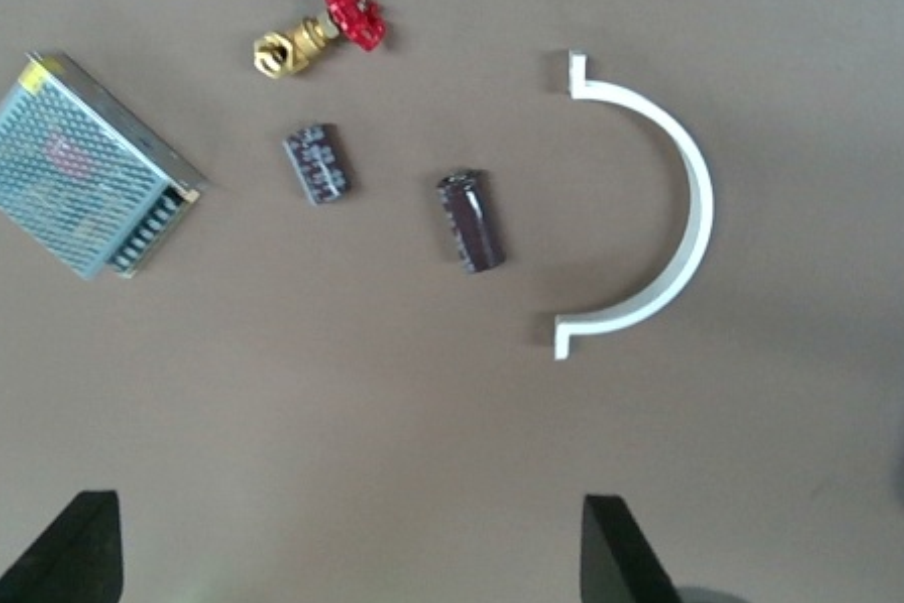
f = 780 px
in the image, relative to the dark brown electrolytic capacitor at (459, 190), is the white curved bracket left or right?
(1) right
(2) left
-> (1)
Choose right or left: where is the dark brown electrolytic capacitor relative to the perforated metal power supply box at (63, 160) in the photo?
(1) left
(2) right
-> (2)
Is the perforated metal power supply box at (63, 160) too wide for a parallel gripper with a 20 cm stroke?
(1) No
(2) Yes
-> (1)
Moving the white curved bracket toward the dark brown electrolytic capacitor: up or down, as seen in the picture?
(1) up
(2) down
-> (1)
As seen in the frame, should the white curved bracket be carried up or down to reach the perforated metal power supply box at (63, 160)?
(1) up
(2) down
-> (1)
